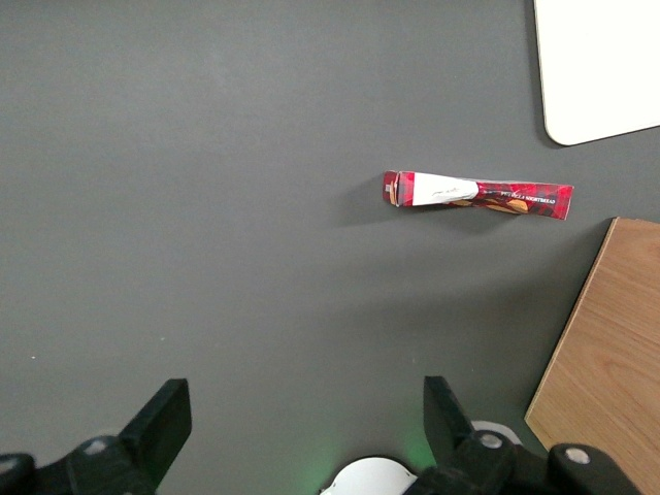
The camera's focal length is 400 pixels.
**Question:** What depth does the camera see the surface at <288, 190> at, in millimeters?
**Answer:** approx. 562mm

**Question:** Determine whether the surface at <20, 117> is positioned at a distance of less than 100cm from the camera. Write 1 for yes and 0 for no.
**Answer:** 1

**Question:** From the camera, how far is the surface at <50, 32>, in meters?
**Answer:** approx. 0.506m

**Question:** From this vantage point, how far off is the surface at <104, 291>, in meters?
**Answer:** approx. 0.594m

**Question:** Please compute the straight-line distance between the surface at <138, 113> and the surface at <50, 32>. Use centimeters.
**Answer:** approx. 13.9cm

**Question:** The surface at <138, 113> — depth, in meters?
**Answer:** approx. 0.532m

